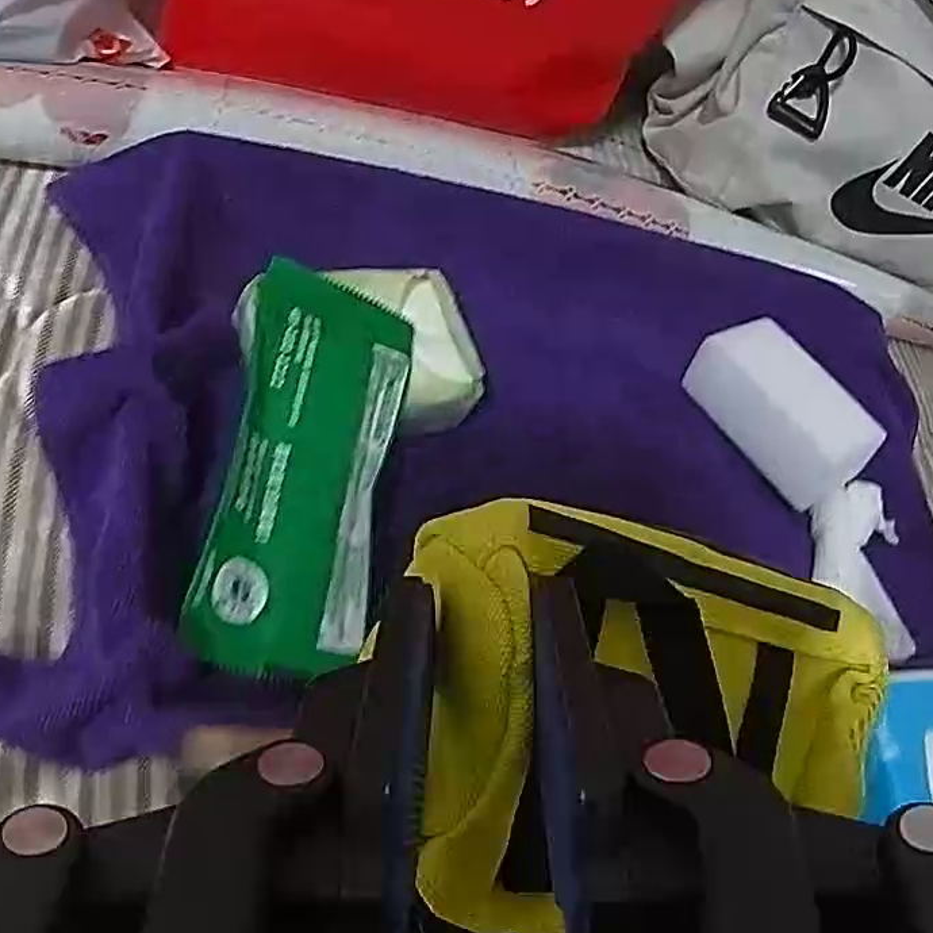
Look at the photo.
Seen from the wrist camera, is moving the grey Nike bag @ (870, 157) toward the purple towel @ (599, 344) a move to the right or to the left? Left.
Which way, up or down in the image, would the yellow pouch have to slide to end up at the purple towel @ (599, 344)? Up.
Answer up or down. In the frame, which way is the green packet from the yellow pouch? Up.
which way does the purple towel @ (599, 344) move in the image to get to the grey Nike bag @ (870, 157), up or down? Up.
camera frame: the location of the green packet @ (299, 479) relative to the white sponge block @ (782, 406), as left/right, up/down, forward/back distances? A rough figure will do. Left 179 mm, down 19 mm and back 99 mm.
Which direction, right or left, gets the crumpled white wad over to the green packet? Left.
